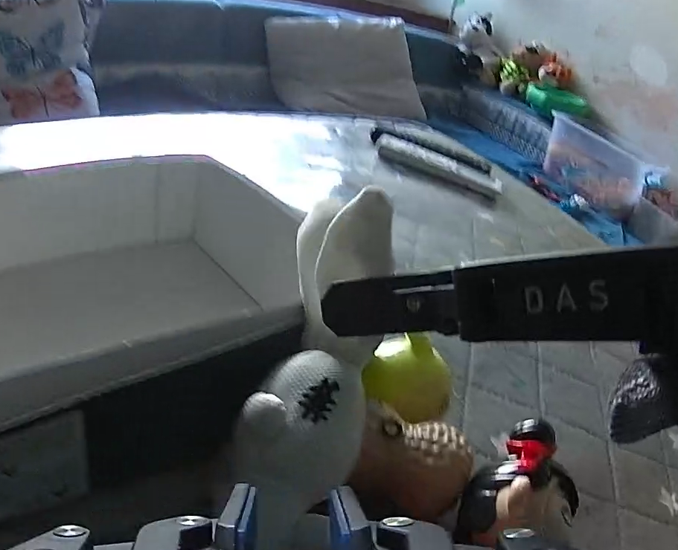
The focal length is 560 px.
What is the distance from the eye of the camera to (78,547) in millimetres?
77

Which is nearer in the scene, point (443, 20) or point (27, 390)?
point (27, 390)

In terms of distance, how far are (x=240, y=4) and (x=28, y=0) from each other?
31.24 inches

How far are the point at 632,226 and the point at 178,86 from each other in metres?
1.630

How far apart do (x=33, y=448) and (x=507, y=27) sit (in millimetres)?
2695

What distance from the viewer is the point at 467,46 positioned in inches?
96.52

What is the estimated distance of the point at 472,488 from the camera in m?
0.210

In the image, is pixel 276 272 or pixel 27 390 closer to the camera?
pixel 27 390

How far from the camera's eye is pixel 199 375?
0.184 meters

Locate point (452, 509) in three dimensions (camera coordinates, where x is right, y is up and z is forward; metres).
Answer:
(0.049, -0.097, 0.215)

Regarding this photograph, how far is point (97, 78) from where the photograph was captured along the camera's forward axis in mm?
1634

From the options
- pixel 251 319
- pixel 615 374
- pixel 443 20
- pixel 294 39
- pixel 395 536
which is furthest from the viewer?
pixel 443 20

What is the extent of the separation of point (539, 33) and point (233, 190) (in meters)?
2.362

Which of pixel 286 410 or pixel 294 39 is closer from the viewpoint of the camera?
pixel 286 410

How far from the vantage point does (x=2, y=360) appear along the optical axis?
0.796 ft

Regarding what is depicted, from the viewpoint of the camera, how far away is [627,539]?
251 millimetres

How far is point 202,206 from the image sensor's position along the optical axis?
1.239ft

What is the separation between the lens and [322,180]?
0.542m

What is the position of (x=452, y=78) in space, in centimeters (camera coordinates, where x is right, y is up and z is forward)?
(51.6, 90.4, 237.6)

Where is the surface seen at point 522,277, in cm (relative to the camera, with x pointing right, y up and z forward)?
(3.6, 0.0, 10.6)

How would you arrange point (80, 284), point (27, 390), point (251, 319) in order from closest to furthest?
1. point (27, 390)
2. point (251, 319)
3. point (80, 284)

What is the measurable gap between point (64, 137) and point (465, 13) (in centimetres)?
254.7

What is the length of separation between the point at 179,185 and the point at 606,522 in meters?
0.337
